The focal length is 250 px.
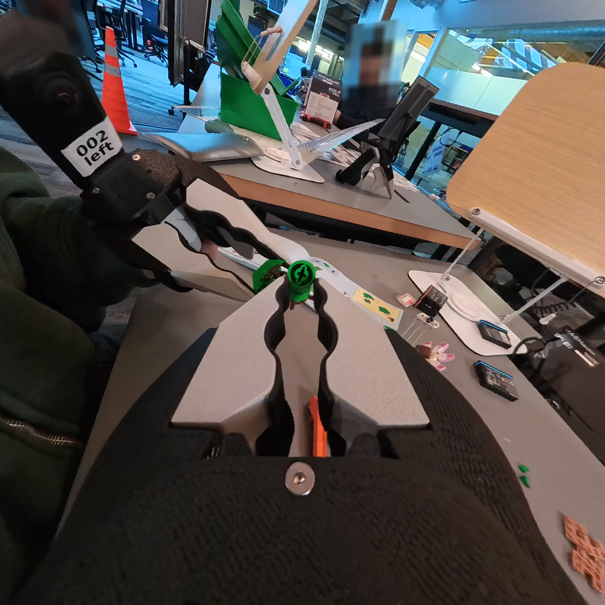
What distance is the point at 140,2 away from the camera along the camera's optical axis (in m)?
4.41

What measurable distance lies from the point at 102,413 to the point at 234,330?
0.19 meters

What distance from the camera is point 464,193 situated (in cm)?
45.3

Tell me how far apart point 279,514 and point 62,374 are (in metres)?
0.21

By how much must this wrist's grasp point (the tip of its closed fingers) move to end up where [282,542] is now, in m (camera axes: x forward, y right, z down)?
(-0.111, -0.003, 0.053)

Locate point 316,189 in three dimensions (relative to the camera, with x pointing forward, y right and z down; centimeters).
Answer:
(52.8, 2.9, -23.4)

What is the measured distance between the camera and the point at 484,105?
413.2 cm

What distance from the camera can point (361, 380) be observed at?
7.5cm

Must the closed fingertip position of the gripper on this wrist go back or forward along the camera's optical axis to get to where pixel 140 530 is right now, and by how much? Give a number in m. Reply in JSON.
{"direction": "back", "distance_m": 0.110}

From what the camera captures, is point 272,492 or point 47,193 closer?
point 272,492

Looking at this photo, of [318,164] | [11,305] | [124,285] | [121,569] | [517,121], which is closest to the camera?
[121,569]

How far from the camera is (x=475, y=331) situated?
468 mm

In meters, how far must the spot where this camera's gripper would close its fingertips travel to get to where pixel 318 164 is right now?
0.66

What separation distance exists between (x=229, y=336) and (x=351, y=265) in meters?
0.44

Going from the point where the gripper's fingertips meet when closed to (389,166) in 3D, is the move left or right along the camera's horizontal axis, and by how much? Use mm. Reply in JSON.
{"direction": "right", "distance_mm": 211}

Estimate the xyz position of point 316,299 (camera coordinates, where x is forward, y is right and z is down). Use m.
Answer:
(0.126, 0.007, -0.002)

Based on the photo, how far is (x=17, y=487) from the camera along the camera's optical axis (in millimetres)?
138

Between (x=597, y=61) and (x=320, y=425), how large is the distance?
218.9cm

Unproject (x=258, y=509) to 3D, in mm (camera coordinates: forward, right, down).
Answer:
(46, -8, 37)

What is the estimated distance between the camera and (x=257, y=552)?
41 mm

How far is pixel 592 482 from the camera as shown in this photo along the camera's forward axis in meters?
0.31

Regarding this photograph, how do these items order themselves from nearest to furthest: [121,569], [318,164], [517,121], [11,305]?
[121,569]
[11,305]
[517,121]
[318,164]

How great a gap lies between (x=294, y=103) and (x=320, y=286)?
2.536 ft

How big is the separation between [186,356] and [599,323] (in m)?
2.19

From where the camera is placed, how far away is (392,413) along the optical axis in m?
0.07

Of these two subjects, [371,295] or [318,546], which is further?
[371,295]

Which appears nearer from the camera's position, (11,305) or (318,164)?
(11,305)
